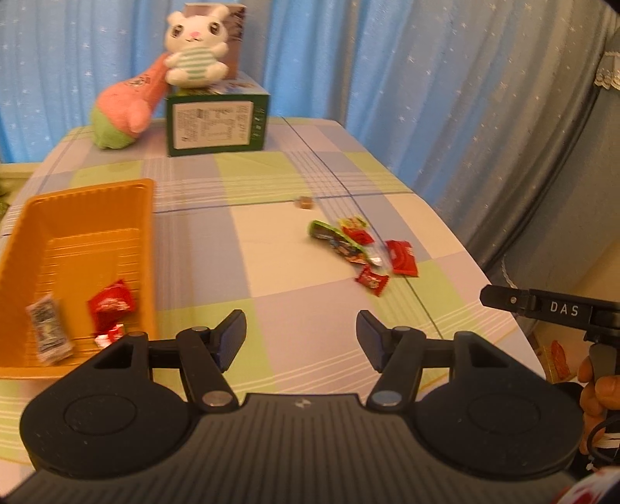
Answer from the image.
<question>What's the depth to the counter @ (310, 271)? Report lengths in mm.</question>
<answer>It's roughly 382 mm from the lens.</answer>
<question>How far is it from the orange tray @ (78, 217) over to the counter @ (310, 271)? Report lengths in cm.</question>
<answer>About 34.6 cm.</answer>
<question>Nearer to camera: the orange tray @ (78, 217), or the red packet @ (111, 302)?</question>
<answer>The red packet is in front.</answer>
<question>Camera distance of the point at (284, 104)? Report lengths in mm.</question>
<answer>Roughly 875 mm from the viewpoint.</answer>
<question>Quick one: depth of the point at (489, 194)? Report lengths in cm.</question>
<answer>Maybe 102.0 cm.</answer>
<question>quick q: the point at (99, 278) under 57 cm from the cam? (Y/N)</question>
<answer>Y.</answer>
